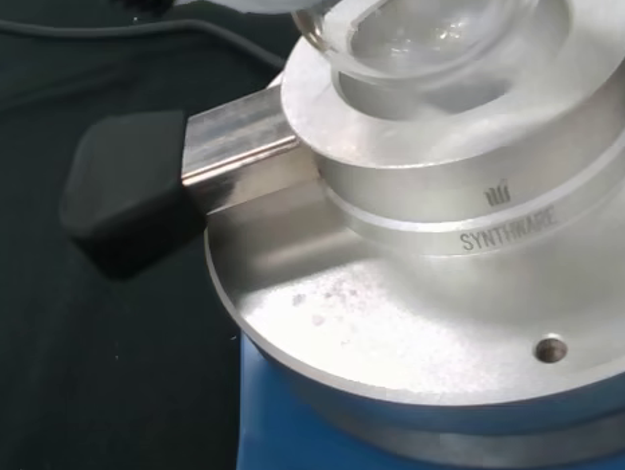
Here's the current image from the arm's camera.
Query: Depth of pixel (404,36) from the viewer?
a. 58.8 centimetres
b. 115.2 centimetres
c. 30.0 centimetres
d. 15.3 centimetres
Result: d. 15.3 centimetres
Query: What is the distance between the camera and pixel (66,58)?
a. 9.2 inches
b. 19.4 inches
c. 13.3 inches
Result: b. 19.4 inches
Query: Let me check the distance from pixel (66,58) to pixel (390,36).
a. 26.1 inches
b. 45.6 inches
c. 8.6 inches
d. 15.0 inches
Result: d. 15.0 inches
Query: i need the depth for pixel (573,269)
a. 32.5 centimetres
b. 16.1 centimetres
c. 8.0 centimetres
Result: b. 16.1 centimetres
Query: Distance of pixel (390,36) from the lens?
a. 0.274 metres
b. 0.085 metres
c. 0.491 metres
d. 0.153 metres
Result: d. 0.153 metres
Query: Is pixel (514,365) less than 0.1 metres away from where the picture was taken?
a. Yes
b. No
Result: b. No
